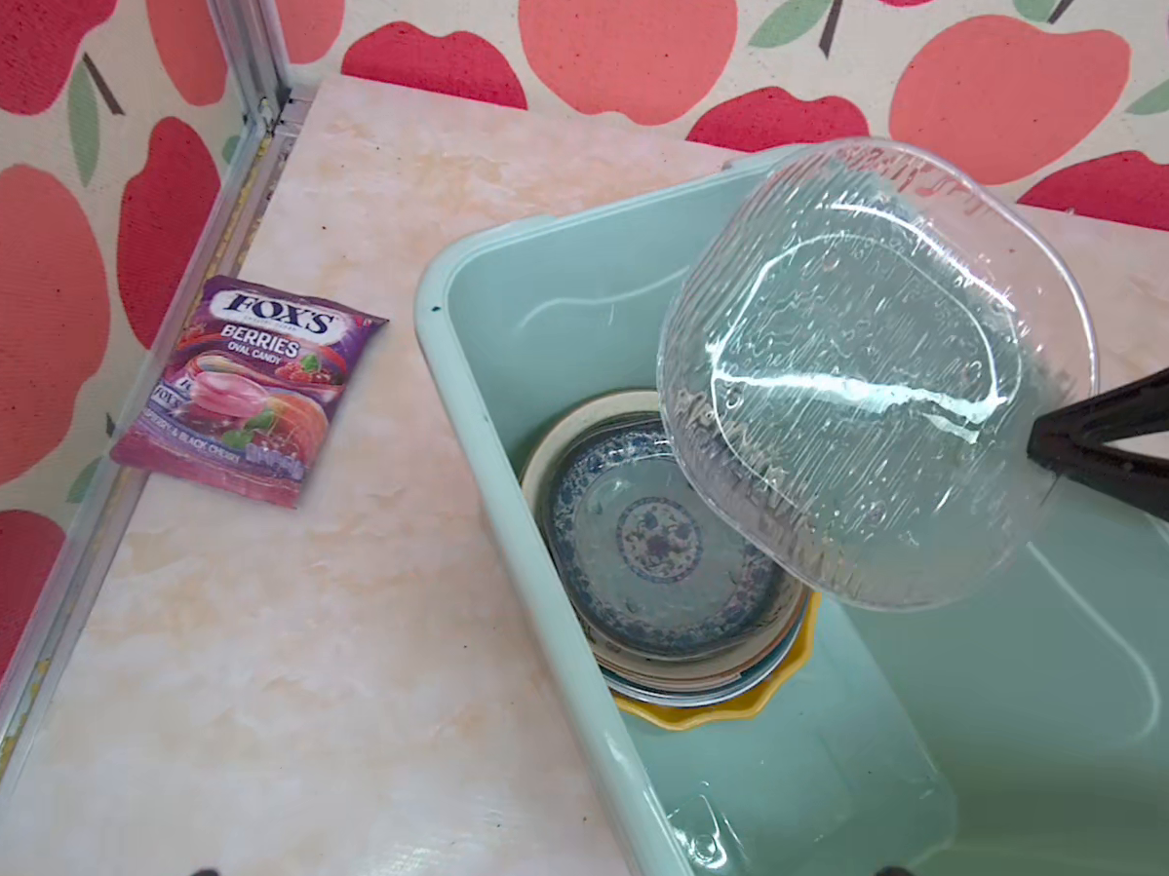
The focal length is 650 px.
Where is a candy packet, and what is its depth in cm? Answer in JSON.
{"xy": [229, 426], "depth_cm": 42.5}
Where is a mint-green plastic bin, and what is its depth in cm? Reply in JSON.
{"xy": [1074, 742], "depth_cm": 32.2}
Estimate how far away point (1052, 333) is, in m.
0.234
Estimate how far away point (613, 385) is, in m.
0.418
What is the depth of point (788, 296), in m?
0.240
